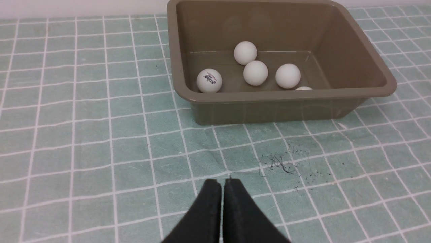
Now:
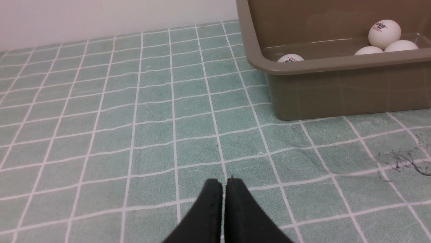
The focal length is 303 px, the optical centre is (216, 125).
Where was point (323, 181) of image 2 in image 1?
[222, 176]
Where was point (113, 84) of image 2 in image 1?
[50, 77]
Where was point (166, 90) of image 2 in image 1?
[102, 87]
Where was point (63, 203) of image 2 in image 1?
[16, 193]
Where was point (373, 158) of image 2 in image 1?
[257, 159]
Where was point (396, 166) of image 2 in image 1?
[271, 166]
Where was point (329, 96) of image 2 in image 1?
[233, 113]
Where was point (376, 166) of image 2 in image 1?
[258, 165]
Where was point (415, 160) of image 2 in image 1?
[283, 162]
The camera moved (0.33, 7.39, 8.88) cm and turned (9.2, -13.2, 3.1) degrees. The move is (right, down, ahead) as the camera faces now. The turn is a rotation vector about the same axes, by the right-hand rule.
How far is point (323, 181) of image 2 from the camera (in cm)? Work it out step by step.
In image 1: (222, 176)
Lens distortion: small
Corrected for the turn = (222, 176) rotated by (-9.2, 13.2, -3.1) degrees = (300, 228)
Parallax in y = 228 - 181 = 47 px
Pixels from centre = 228 - 125 = 103 px
Depth = (focal length · move down - pixels from centre · move ahead) / parallax = (303 · 7.39 - 103 · 8.88) / 47 = (2239.17 - 914.64) / 47 = 1324.53 / 47 = 28.2 cm
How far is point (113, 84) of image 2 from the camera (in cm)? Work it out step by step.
In image 1: (50, 77)
Lens distortion: small
Corrected for the turn = (50, 77) rotated by (-9.2, 13.2, -3.1) degrees = (132, 135)
Parallax in y = 135 - 84 = 51 px
Pixels from centre = 135 - 125 = 10 px
Depth = (focal length · move down - pixels from centre · move ahead) / parallax = (303 · 7.39 - 10 · 8.88) / 51 = (2239.17 - 88.8) / 51 = 2150.37 / 51 = 42.2 cm
